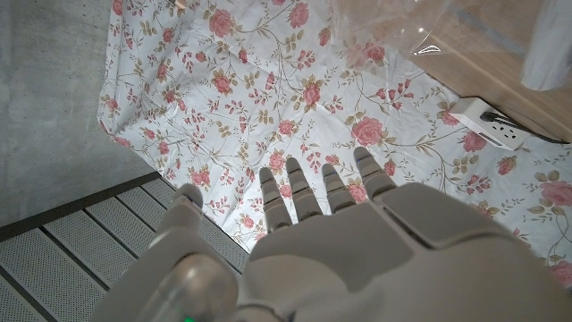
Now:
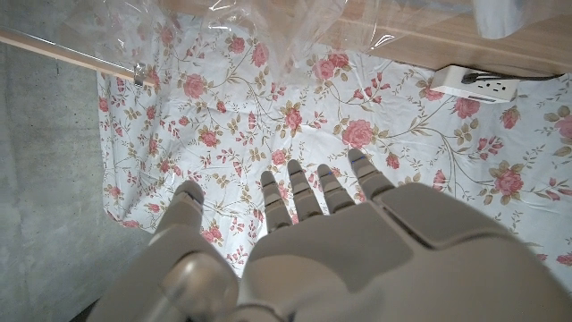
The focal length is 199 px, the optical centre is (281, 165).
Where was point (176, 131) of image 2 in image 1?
[190, 65]
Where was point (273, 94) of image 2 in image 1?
[299, 62]
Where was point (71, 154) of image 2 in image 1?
[73, 48]
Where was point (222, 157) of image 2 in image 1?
[230, 108]
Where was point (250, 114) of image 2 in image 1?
[270, 74]
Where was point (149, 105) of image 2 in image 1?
[168, 26]
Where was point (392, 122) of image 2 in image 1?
[403, 131]
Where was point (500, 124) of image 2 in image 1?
[496, 168]
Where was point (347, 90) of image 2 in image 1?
[372, 85]
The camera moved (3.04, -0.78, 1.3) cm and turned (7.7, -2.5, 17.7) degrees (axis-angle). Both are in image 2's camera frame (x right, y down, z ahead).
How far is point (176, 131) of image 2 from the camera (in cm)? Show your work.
Match in image 1: (190, 65)
Lens distortion: small, but non-square pixels can throw off triangulation
Depth by eye ≈ 79.3 cm
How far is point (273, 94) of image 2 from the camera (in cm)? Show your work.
Match in image 1: (299, 62)
Lens distortion: small, but non-square pixels can throw off triangulation
Depth by eye ≈ 64.6 cm
